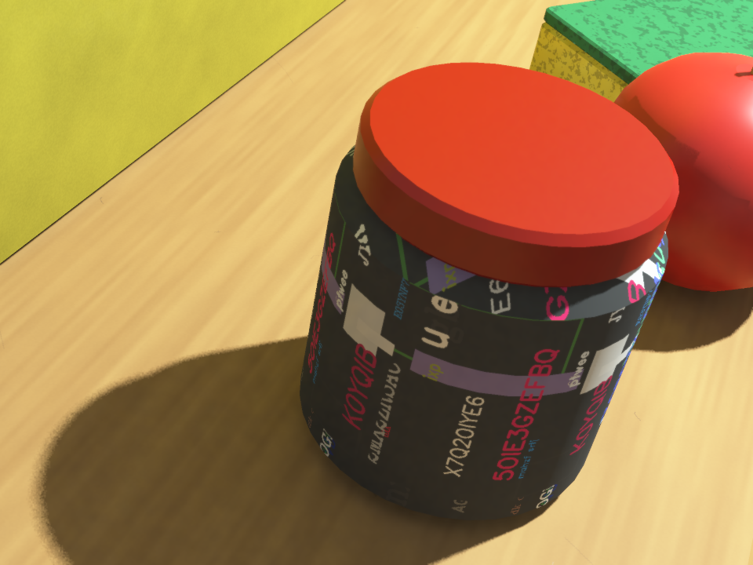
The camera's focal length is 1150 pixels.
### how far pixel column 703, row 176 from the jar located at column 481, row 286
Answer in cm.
13.1

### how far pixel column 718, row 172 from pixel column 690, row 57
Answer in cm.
5.0

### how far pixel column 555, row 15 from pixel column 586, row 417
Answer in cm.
23.6

